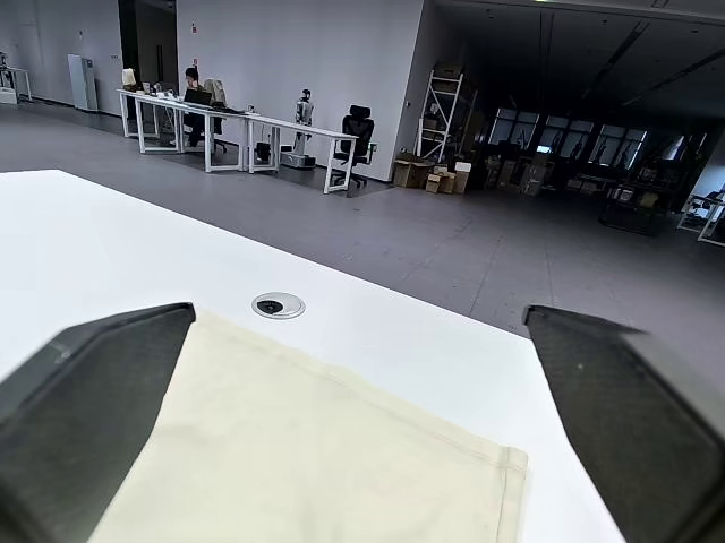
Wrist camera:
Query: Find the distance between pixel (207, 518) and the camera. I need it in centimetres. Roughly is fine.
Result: About 18 cm.
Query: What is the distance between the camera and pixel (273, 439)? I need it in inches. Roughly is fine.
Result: About 9 in.
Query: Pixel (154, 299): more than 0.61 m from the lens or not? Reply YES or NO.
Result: NO.
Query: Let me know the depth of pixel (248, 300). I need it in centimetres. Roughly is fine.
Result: About 40 cm.
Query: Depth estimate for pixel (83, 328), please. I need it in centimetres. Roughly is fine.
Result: About 6 cm.
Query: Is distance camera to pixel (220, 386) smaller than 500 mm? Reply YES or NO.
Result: YES.
